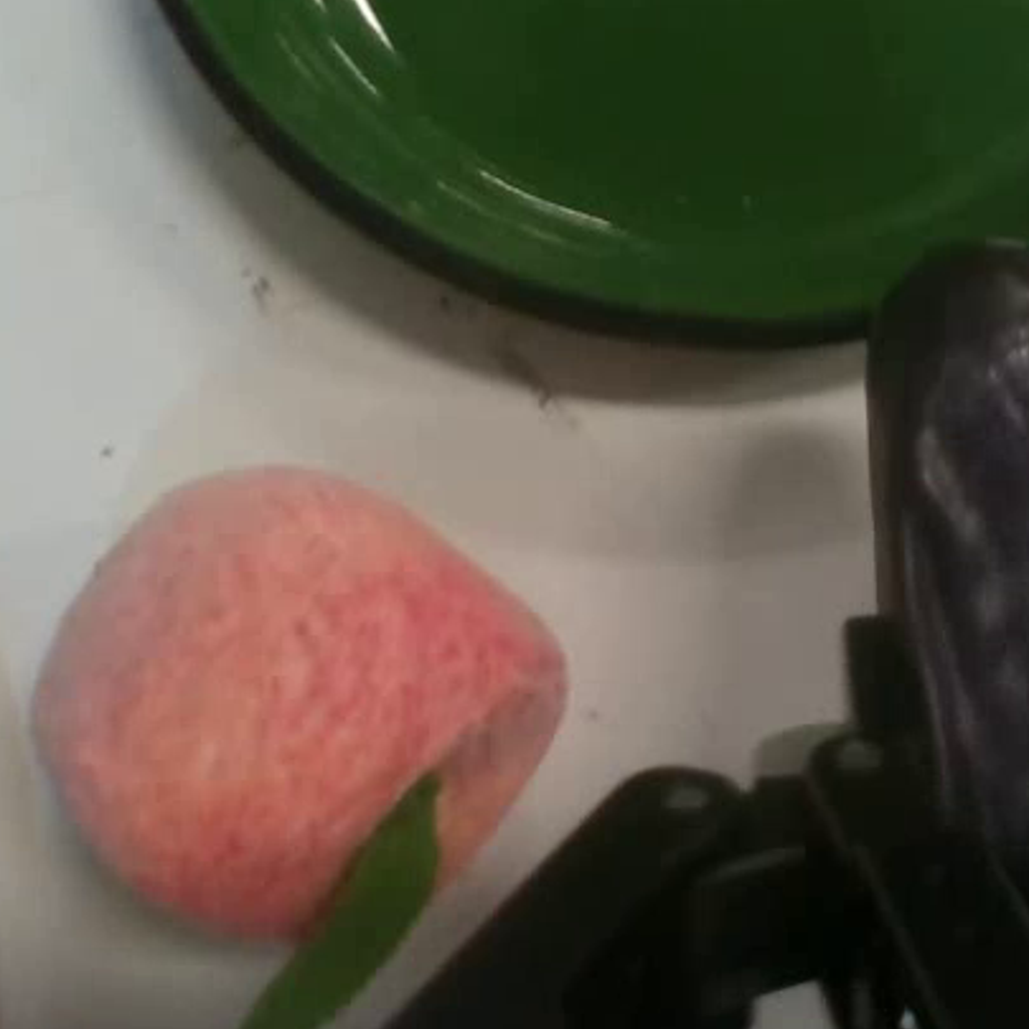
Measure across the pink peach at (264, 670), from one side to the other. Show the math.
Real size ~ 5.5 cm
Opposite edges: (142, 518), (379, 814)
Apparent size = sqrt((379 - 142)**2 + (814 - 518)**2) = 379 px
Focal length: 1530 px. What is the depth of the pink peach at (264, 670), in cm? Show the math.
Depth = focal length * real size / apparent size = 1530 * 5.5 / 379 = 22.2 cm
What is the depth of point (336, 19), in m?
0.273
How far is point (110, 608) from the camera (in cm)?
20.9
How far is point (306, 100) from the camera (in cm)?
25.8
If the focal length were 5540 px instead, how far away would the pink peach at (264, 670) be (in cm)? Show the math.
Depth = focal length * real size / apparent size = 5540 * 5.5 / 379 = 80.4 cm
